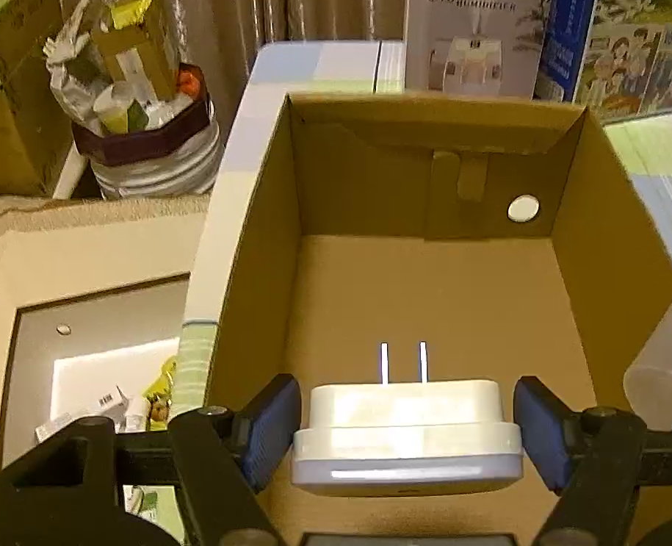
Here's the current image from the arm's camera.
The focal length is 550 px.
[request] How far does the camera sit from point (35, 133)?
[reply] I'd say 0.954 m.
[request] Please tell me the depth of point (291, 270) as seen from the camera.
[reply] Somewhere near 0.397 m.
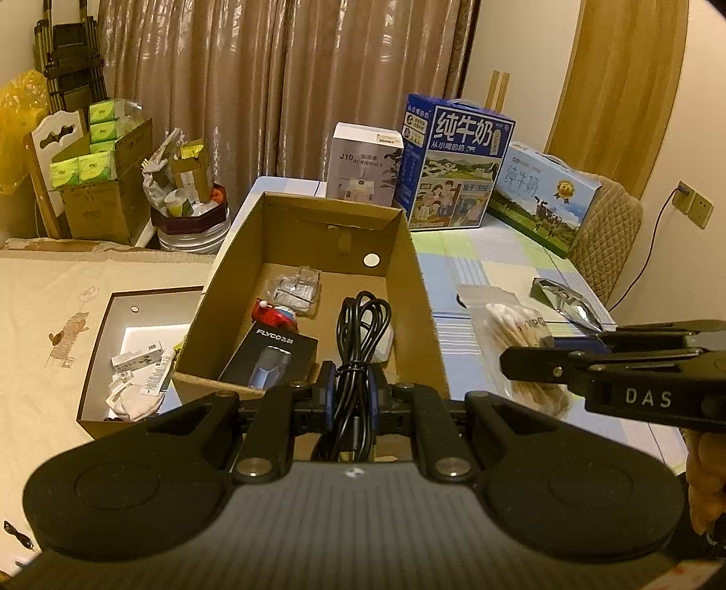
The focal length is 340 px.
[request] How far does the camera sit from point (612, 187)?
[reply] I'd say 0.809 m.
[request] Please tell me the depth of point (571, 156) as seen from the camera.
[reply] Somewhere near 0.794 m.
